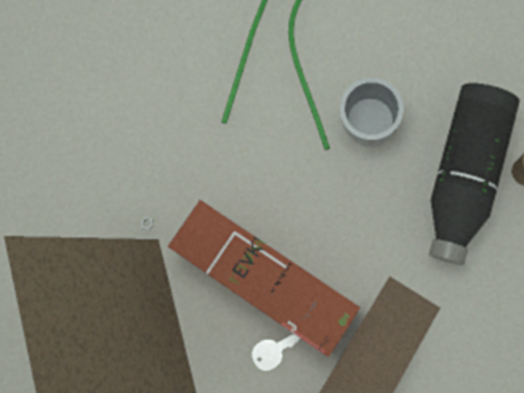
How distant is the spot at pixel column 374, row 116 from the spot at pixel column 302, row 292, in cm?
around 17 cm
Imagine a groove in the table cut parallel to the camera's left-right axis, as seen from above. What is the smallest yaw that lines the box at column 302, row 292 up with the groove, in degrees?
around 34°
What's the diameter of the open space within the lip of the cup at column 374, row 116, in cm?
around 4 cm
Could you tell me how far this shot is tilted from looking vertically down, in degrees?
around 10°
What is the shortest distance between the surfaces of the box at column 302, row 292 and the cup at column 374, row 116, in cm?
around 11 cm
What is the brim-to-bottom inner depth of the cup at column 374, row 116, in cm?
around 4 cm
